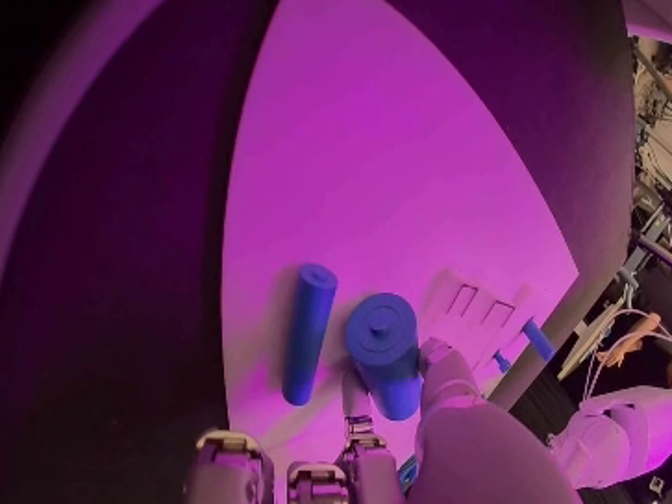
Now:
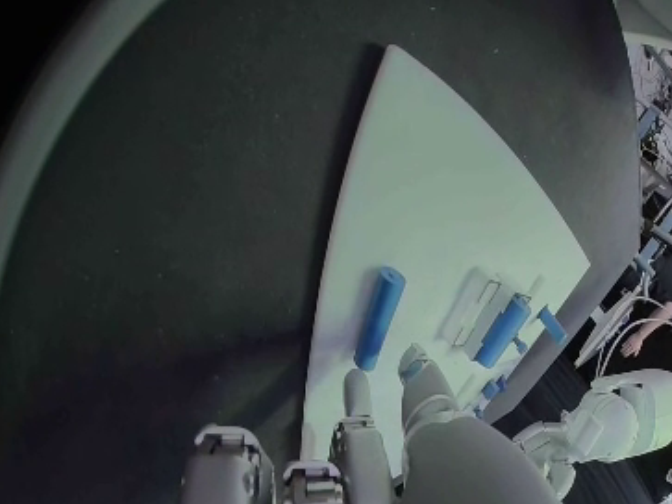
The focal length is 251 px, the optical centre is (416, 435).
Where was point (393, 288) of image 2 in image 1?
[319, 293]
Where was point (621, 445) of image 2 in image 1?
[612, 471]
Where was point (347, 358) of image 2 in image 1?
[273, 385]
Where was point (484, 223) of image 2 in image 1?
[452, 209]
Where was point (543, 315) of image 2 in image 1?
[528, 329]
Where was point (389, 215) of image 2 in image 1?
[309, 192]
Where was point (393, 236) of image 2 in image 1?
[318, 221]
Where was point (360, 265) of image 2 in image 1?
[273, 267]
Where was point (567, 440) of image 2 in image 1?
[553, 465]
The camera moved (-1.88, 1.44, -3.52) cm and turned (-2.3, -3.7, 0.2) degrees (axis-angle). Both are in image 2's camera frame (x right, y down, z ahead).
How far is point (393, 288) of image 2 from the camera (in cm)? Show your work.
Match in image 1: (319, 293)
Lens distortion: too large to triangulate
Depth ~ 11.1 cm
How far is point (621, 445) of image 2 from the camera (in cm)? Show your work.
Match in image 1: (612, 471)
Lens distortion: too large to triangulate
Depth ~ 30.1 cm
